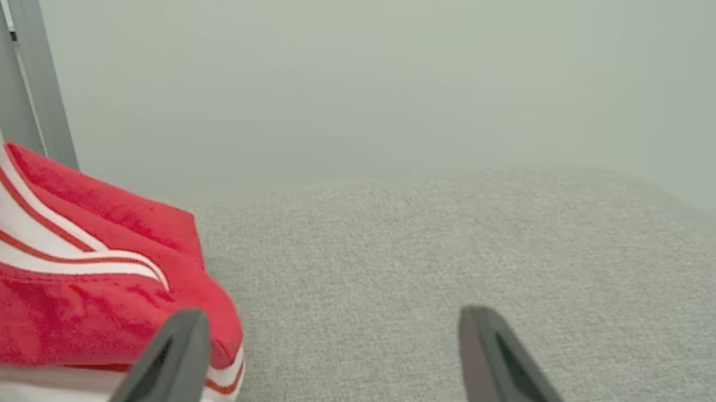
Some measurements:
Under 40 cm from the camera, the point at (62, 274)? Yep
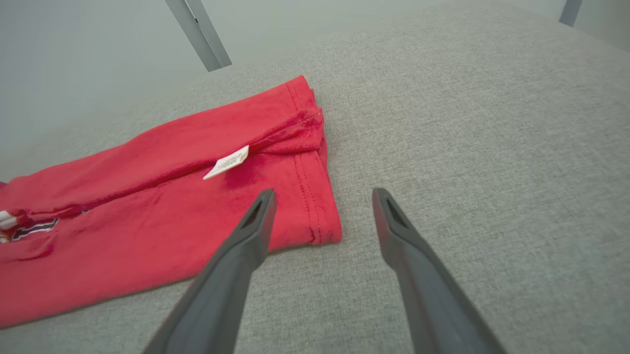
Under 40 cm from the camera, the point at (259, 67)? Yep
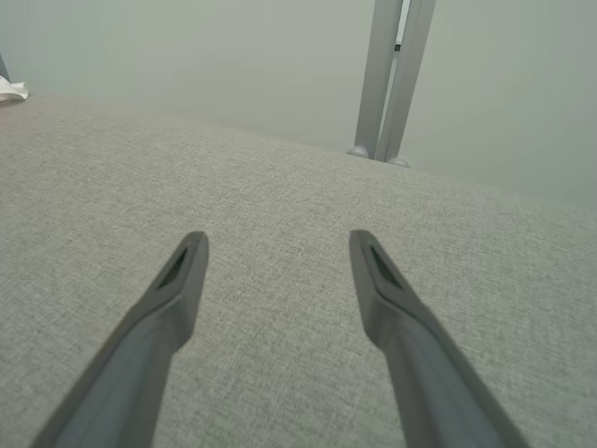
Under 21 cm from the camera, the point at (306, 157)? Nope
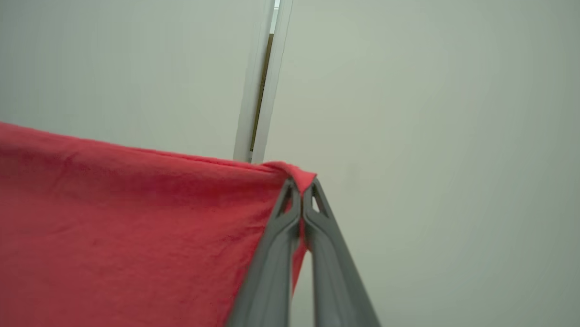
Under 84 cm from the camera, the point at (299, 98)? Yep
